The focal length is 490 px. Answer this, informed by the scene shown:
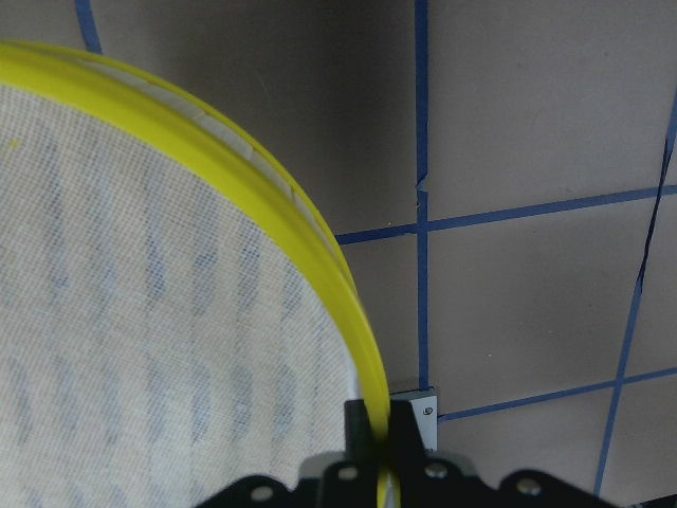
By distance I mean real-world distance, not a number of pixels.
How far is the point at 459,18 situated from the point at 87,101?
1.078ft

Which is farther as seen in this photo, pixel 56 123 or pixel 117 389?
pixel 117 389

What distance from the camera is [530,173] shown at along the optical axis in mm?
436

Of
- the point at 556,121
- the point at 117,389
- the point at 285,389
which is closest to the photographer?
the point at 285,389

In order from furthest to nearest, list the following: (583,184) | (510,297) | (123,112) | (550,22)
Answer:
1. (510,297)
2. (583,184)
3. (550,22)
4. (123,112)

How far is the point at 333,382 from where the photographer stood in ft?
0.619

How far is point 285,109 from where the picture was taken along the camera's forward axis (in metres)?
0.377

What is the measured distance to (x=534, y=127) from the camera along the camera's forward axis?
16.47 inches

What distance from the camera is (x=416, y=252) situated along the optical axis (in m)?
0.451

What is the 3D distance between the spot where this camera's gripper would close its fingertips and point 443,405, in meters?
0.407

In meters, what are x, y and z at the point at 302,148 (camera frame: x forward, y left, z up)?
(0.392, 0.031, 0.084)

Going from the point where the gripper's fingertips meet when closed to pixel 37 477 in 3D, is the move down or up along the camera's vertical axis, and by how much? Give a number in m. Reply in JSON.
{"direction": "down", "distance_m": 0.052}

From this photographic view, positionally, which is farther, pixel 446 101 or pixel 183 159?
pixel 446 101

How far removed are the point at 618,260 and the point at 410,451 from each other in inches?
17.91

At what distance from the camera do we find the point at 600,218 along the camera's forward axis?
469mm

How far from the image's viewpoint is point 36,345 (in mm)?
224

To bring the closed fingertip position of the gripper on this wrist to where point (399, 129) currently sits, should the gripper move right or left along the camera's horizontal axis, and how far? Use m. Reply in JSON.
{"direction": "right", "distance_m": 0.036}

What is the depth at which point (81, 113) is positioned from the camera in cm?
17.3

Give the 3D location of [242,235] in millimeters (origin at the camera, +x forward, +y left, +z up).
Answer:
(184, 37, 7)

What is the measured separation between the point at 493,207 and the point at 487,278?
0.073 m

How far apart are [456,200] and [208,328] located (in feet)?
0.940

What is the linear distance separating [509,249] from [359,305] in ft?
1.198

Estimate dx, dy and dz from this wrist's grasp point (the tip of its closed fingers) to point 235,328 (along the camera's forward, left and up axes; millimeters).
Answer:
(45, 56, 27)

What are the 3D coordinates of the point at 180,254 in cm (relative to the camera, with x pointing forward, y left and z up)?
(19.9, 6.5, 0.0)

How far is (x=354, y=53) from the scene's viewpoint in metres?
0.368

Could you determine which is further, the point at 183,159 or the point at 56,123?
the point at 56,123

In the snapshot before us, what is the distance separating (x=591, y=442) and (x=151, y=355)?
1.920ft
